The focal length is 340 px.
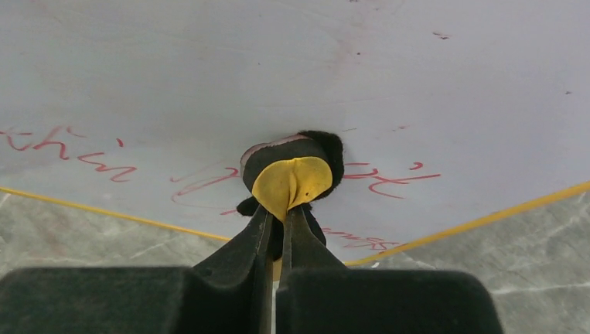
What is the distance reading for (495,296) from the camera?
31.8 centimetres

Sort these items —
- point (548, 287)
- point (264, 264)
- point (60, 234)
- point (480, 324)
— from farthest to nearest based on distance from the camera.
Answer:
point (548, 287)
point (60, 234)
point (264, 264)
point (480, 324)

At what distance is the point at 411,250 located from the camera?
312 mm

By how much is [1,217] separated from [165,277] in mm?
344

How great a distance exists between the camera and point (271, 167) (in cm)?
13.0

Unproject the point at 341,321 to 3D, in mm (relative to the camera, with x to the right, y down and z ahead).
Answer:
(4, 14, 30)

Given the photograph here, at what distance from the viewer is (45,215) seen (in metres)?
0.284

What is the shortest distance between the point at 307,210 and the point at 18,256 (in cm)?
28.9

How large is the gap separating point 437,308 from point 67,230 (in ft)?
1.088

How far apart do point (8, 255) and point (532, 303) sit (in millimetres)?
478

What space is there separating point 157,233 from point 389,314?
0.295 metres

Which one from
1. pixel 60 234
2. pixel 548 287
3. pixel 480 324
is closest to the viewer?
pixel 480 324

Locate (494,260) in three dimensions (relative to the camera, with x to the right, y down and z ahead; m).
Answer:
(0.192, 0.090, 0.319)

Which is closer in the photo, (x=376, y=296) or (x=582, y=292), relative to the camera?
(x=376, y=296)

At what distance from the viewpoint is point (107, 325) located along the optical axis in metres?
0.030

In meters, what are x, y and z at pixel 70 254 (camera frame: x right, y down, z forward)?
(-0.192, 0.075, 0.285)

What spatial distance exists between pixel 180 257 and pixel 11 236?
14.2 centimetres

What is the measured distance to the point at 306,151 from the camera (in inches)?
5.35

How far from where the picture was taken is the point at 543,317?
0.322m

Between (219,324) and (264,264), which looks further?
(264,264)

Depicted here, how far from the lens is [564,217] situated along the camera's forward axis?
0.327m

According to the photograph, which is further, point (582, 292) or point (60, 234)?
point (582, 292)

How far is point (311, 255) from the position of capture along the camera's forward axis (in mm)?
85
